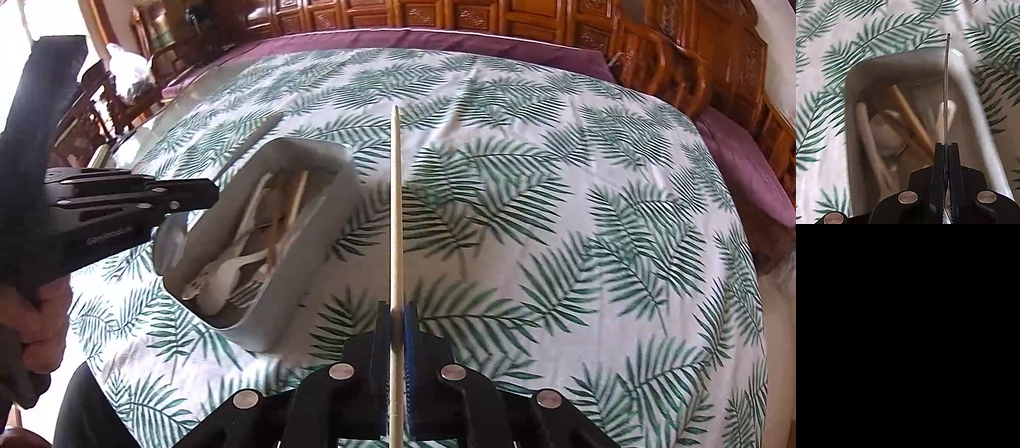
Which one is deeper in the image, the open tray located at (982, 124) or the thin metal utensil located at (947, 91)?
thin metal utensil
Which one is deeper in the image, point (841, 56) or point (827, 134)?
point (841, 56)
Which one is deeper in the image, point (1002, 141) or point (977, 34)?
point (977, 34)
